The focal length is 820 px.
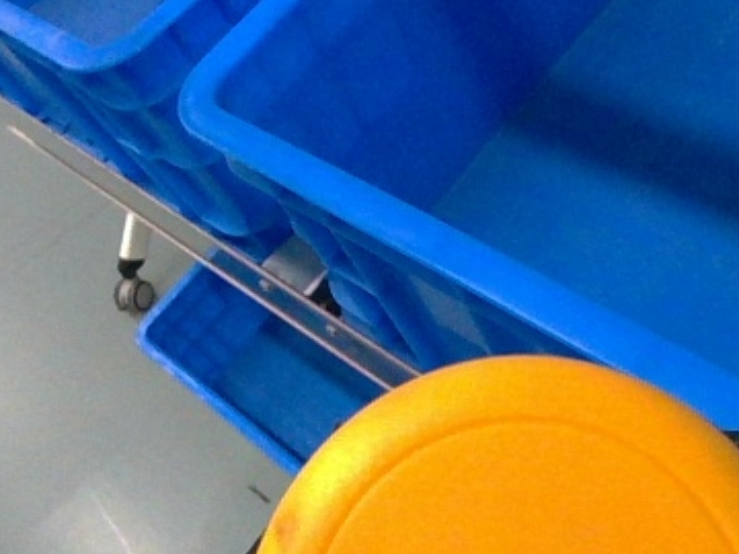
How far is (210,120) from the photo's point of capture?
0.307 m

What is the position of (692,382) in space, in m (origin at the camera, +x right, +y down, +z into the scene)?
(0.077, 0.025, 0.190)

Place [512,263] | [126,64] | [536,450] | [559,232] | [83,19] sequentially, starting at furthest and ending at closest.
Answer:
[83,19] → [559,232] → [126,64] → [512,263] → [536,450]

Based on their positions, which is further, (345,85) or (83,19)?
(83,19)

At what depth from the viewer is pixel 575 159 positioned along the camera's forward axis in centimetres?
44.7

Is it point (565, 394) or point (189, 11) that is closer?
point (565, 394)

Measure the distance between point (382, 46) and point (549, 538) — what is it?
1.112ft

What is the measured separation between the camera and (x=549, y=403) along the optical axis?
0.064 meters

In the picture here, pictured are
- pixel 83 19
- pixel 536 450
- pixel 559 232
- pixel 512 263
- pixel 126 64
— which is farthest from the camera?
pixel 83 19

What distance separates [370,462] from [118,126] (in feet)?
1.261

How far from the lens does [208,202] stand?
1.539ft

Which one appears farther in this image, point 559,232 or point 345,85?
point 559,232

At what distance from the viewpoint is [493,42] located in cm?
43.4

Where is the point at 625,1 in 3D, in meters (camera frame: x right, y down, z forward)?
(0.155, -0.169, 0.488)

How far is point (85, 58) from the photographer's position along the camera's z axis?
0.364 metres

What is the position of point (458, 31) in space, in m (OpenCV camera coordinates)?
(0.044, -0.123, 0.409)

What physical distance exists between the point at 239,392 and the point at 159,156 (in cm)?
70.2

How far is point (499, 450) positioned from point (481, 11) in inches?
15.13

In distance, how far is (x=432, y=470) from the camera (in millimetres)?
66

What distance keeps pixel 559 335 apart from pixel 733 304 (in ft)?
0.661

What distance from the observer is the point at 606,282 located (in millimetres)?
402

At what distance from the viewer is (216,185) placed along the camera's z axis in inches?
17.03

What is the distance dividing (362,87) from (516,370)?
1.075 ft
